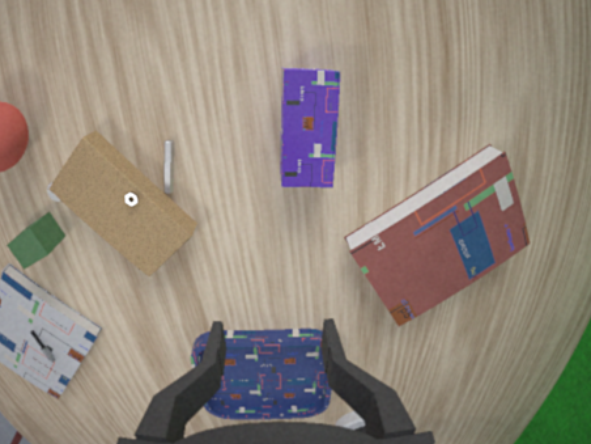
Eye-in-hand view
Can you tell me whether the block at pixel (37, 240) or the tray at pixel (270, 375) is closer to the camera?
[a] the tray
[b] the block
[b]
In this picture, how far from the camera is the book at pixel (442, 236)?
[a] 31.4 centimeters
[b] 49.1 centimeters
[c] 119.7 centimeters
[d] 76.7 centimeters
[a]
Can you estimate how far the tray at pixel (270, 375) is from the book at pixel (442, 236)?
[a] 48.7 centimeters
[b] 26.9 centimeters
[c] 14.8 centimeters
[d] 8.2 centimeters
[b]
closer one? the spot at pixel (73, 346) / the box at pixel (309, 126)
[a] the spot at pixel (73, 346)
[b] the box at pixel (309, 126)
[b]
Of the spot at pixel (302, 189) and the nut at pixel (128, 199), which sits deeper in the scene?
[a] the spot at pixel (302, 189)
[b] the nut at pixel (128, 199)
[a]
